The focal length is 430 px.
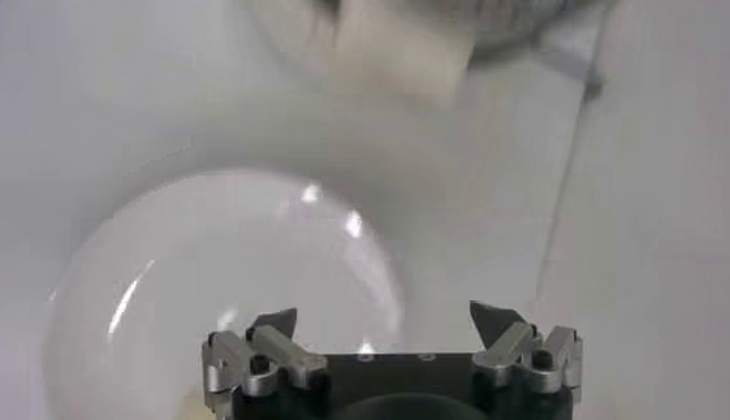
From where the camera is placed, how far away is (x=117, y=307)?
36.3 centimetres

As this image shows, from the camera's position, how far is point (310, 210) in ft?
1.334

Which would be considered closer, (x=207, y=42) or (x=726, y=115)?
(x=207, y=42)

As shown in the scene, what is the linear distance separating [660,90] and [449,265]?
363mm

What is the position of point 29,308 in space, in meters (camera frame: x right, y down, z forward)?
(-0.269, 0.079, 0.344)

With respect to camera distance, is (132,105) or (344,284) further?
(344,284)

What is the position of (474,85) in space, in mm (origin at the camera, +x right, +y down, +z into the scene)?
(119, -136, 469)

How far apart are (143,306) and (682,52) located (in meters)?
0.691

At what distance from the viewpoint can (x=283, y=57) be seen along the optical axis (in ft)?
1.329

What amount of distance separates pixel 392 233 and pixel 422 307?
8.6 centimetres

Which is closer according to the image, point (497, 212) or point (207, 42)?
point (207, 42)

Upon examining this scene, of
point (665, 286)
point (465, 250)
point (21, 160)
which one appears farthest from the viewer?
point (665, 286)

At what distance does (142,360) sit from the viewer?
37.0 cm

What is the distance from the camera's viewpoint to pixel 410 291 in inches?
17.60

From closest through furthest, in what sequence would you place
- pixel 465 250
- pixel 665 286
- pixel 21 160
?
1. pixel 21 160
2. pixel 465 250
3. pixel 665 286

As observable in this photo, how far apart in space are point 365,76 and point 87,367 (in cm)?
34.1

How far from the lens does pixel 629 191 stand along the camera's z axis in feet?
1.741

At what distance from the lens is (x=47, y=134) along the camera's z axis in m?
0.348

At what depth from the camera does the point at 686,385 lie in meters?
0.532

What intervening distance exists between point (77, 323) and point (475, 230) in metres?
0.385

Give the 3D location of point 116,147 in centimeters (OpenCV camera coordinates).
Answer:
(-20.9, -5.2, 36.3)

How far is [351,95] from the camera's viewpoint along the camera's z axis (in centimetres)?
42.7

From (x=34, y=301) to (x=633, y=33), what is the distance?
69.2 centimetres
